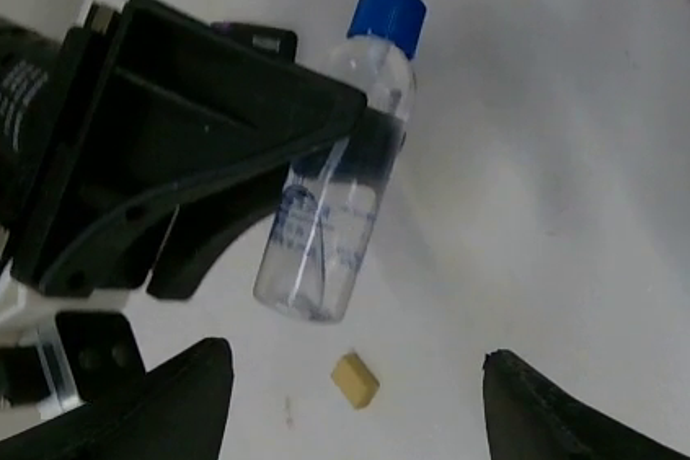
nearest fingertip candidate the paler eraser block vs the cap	cap
